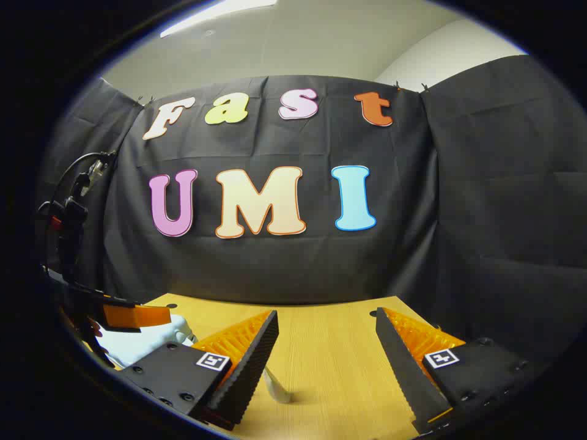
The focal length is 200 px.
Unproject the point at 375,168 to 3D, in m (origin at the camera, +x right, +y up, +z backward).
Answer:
(0.340, 0.251, -0.756)

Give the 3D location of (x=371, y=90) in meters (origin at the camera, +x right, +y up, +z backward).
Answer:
(0.389, 0.839, -0.816)

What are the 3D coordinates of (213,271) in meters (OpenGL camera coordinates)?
(-0.342, -0.237, -0.754)

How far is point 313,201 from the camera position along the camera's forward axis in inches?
29.78

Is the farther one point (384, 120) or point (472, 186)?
point (384, 120)

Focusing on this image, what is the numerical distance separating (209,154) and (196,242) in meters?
0.43

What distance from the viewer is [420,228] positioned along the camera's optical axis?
0.72 m

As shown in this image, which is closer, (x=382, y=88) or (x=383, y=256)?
(x=383, y=256)

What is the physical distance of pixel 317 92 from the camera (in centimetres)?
82.2

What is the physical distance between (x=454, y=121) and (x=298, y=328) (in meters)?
1.19

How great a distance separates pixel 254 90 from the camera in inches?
32.49

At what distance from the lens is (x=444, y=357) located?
0.05 metres

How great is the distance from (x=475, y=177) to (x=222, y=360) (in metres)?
0.91

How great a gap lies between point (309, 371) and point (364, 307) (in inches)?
16.20

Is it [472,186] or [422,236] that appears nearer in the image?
[472,186]

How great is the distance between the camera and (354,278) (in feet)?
2.40

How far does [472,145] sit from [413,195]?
1.300 feet

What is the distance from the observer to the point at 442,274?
26.33 inches

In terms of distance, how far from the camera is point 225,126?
0.80m

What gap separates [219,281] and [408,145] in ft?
3.60

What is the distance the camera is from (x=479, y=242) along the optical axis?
0.49 metres
